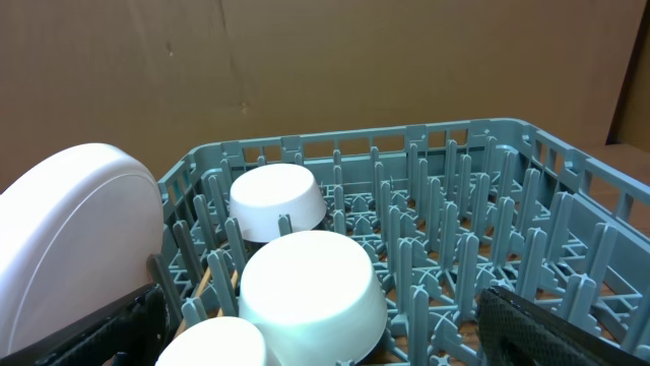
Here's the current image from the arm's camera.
From what the wrist cam shows, up or down to be dead-on the cup near column 312, row 303?
[a] down
[b] up
a
What's the left-right separation from the fingertips to the cup near column 312, row 303?
left: 7 mm
Is the white plate near column 82, row 207 left or right of the robot hand?
[a] left
[b] right
a
how far is the cup near column 312, row 303 in front of gripper along the direction its pointing
[a] 62 mm
[b] 44 mm
[c] 87 mm
c
Estimate how much forward motion is left before the fingertips draw even with the white plate near column 82, row 207.
[a] 294 mm
[b] 43 mm
[c] 82 mm
[d] 155 mm
c
